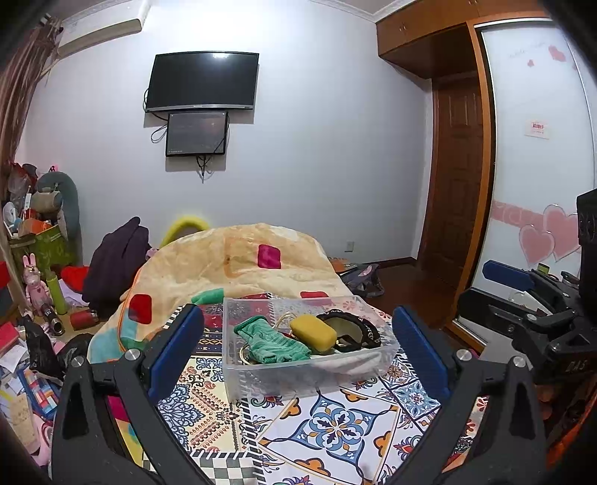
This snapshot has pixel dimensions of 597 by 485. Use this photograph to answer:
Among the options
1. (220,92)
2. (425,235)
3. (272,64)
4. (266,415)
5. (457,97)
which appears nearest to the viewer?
(266,415)

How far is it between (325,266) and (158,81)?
1.50 m

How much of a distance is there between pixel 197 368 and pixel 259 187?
4.529 feet

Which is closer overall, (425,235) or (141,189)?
(141,189)

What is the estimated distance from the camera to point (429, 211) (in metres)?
2.04

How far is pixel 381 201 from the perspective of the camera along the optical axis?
6.380ft

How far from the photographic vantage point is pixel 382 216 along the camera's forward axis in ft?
6.56

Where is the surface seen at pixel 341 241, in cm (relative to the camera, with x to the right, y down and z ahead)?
(36.0, 0.8, 192.0)

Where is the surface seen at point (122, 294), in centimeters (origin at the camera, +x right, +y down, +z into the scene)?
(-59.2, 17.8, 58.5)

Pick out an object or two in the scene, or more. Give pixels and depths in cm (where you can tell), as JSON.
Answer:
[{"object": "clear plastic bin", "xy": [299, 377]}, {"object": "cream quilt", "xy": [239, 261], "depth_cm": 74.3}, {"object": "yellow sponge", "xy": [312, 333], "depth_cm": 29.3}, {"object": "brown door", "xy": [455, 179], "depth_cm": 168.4}, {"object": "green knitted cloth", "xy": [274, 343], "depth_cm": 29.1}, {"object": "black eye mask", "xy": [351, 330], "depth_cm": 33.0}]

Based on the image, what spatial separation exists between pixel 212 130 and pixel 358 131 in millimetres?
1127

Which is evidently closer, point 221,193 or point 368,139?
point 221,193

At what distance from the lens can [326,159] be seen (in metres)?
1.65

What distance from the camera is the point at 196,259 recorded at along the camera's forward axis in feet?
2.34

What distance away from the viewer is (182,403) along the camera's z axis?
216mm

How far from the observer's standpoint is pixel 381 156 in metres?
1.81

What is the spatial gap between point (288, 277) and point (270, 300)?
347 millimetres

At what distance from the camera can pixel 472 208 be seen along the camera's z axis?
1536mm
